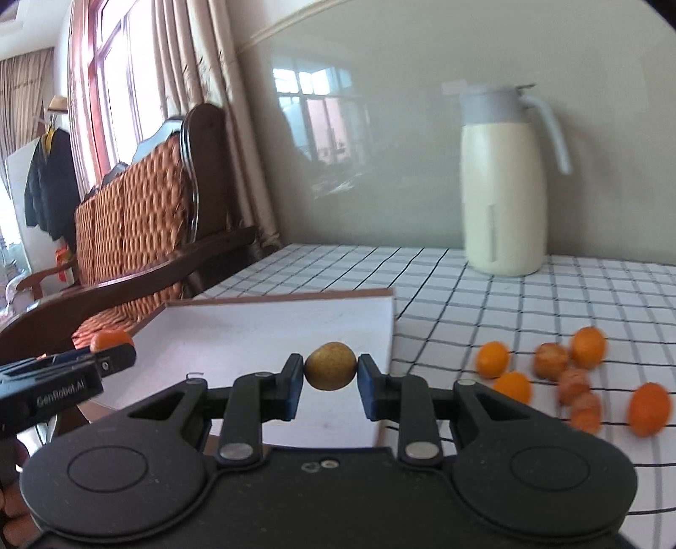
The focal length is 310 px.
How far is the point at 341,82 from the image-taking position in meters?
0.54

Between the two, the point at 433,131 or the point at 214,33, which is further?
the point at 214,33

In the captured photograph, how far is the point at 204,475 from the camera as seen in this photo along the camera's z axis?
47 mm

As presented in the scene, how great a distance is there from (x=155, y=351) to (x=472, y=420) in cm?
41.4

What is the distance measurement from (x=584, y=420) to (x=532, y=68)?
1.678ft

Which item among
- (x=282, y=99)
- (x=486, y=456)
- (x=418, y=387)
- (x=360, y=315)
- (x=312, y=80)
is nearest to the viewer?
(x=486, y=456)

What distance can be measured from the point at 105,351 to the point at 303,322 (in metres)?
0.23

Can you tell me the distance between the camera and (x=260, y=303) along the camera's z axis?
381 mm

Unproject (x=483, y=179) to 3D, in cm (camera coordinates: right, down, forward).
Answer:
(20.2, -14.2, 36.6)

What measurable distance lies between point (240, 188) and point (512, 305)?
2.143ft

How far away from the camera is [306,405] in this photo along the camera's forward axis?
0.26 m

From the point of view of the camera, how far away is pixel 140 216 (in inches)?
31.27

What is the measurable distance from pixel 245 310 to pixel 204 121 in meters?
0.52

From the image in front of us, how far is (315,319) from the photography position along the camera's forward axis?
1.198 ft

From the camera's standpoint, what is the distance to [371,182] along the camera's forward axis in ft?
1.99

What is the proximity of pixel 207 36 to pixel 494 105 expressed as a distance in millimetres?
719

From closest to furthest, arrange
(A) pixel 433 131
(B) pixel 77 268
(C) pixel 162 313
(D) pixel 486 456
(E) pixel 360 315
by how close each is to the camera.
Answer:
(D) pixel 486 456
(E) pixel 360 315
(C) pixel 162 313
(A) pixel 433 131
(B) pixel 77 268

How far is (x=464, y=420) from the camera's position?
74 mm

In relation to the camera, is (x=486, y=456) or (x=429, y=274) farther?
(x=429, y=274)

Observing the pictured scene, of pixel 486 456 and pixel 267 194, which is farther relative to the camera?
pixel 267 194

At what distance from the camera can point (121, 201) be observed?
924 mm

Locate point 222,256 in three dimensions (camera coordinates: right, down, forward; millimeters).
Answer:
(-251, -69, 697)

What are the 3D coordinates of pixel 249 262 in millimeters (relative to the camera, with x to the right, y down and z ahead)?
(-206, -64, 783)
